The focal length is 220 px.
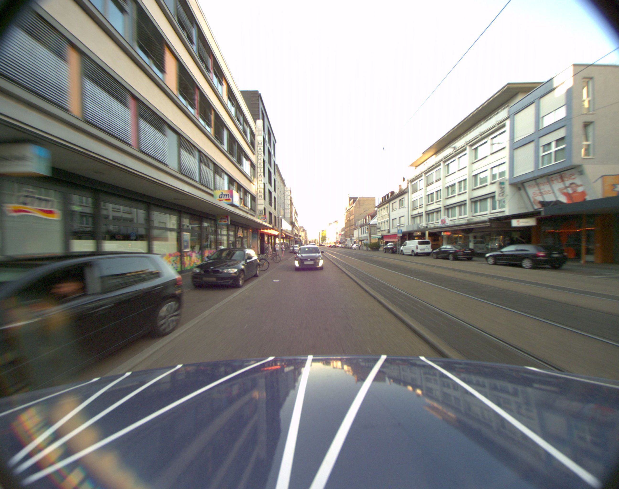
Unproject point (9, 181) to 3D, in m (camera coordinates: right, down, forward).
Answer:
(-5.45, -1.18, 3.93)

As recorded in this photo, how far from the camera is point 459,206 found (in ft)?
81.9

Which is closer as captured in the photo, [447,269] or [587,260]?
[447,269]

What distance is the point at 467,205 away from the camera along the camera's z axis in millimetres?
22902

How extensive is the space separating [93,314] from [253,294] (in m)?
5.04

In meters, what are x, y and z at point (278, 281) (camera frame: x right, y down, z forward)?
(-1.46, 1.58, 9.94)

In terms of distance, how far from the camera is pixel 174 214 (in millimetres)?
10404

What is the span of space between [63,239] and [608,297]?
50.3 ft

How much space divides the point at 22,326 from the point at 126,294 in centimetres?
112

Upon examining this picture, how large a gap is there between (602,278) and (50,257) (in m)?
19.9

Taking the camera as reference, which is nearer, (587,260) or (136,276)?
(136,276)

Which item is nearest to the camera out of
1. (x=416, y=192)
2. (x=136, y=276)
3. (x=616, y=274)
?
(x=136, y=276)

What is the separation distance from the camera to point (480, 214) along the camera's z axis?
2183 cm

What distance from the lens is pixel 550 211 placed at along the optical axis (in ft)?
44.1

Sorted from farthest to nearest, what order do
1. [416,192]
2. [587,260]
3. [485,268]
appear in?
[416,192], [587,260], [485,268]

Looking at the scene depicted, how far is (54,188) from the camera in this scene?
219 inches

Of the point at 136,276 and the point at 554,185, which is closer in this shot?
the point at 136,276

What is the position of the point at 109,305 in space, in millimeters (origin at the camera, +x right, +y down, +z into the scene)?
(-2603, 751, 2813)

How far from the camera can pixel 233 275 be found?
24.8 feet

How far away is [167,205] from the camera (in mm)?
9580

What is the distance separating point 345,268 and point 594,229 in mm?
16566

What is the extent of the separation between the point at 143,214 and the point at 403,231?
34.3 m

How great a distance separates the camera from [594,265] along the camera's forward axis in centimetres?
1361
